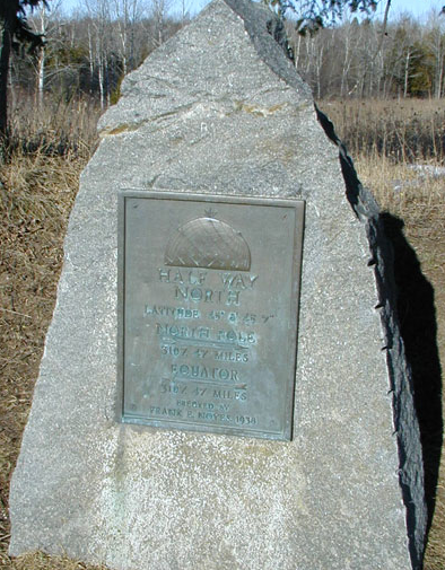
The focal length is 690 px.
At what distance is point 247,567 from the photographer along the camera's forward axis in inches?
99.3

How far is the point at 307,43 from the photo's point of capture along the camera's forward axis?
3224 cm

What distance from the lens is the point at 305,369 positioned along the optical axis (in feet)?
7.86

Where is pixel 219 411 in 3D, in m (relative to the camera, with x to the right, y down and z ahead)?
(-0.01, 0.46, 2.50)

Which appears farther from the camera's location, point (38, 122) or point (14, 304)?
point (38, 122)

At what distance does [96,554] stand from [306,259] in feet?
4.55

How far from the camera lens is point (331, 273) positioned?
2309mm

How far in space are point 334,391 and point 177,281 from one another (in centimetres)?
67

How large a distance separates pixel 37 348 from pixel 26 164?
2108mm

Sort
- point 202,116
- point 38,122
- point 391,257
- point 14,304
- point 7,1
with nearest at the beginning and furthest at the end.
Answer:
point 202,116 < point 391,257 < point 14,304 < point 7,1 < point 38,122

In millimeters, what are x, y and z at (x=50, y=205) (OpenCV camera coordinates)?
(-1411, -648, 5614)

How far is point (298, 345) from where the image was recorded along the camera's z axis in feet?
7.84

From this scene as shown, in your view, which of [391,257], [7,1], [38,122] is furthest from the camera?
[38,122]

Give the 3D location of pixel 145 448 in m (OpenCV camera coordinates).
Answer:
(-0.29, 0.61, 2.55)

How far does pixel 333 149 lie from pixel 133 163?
0.68m

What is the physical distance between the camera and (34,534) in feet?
8.69

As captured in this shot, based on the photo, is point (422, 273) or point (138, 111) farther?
point (422, 273)

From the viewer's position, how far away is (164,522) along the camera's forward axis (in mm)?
2562

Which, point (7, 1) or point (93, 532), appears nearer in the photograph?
point (93, 532)

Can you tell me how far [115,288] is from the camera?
247 centimetres

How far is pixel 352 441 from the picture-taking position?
2386 millimetres

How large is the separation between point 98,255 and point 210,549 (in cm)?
116

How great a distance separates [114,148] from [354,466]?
4.54 feet
